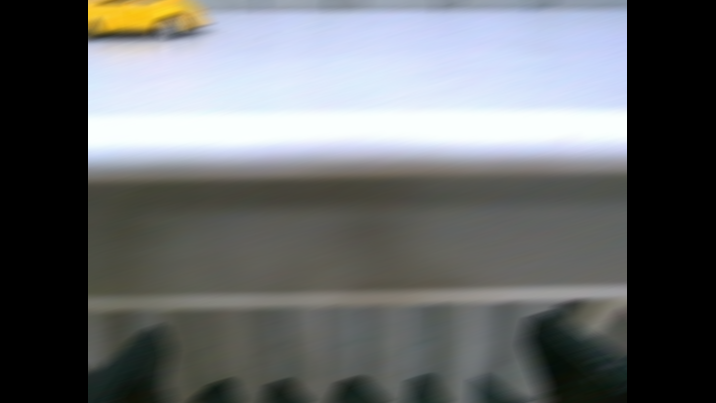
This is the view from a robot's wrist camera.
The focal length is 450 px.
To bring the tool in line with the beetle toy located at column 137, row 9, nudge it left.
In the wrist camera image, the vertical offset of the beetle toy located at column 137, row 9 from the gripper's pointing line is 42 millimeters up.
